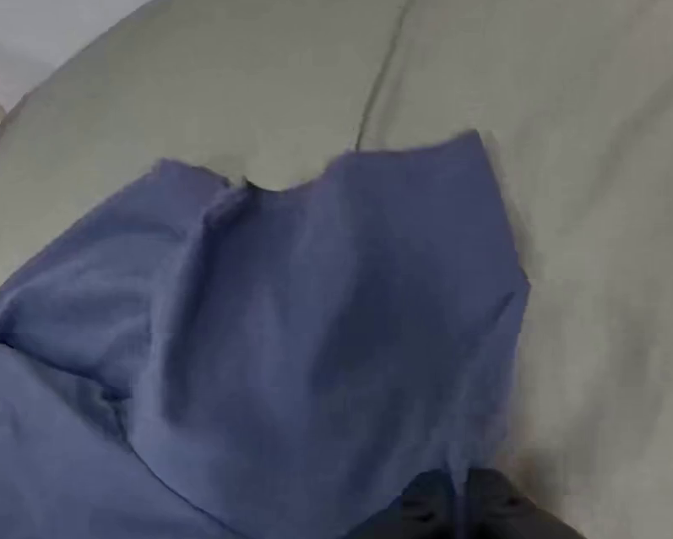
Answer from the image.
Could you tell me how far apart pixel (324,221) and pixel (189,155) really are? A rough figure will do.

18 centimeters.

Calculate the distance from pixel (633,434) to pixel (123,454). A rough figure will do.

21 centimeters.

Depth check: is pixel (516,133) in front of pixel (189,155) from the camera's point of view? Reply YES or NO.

YES.

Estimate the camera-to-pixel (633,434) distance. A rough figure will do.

13 centimeters.

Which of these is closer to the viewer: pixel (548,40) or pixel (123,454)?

Pixel (123,454).

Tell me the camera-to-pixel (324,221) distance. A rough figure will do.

22 centimeters.

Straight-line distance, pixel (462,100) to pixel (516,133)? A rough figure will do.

5 centimeters.

